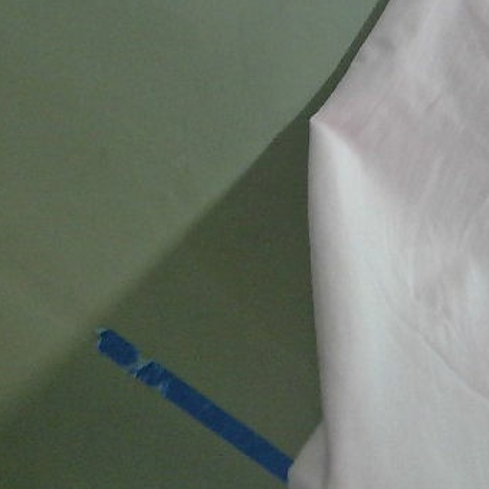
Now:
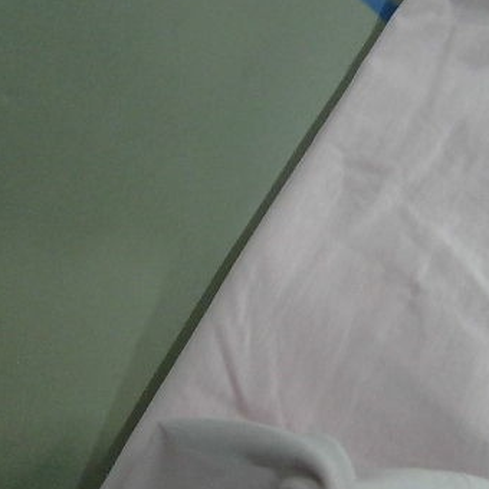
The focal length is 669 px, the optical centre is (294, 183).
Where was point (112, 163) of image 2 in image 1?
out of view
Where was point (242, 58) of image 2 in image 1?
out of view
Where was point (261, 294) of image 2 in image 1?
out of view
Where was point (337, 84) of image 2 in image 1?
out of view
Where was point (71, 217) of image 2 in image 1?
out of view
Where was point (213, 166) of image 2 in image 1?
out of view
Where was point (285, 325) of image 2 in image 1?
out of view
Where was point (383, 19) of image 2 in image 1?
out of view
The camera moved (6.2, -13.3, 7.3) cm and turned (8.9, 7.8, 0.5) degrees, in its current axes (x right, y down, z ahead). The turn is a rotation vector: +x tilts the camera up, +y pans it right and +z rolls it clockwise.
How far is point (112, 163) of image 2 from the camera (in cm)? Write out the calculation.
Same point in image 1: out of view, so can't triangulate
Depth ~ 25.7 cm
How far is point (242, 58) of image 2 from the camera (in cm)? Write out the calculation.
Same point in image 1: out of view, so can't triangulate
Depth ~ 27.7 cm
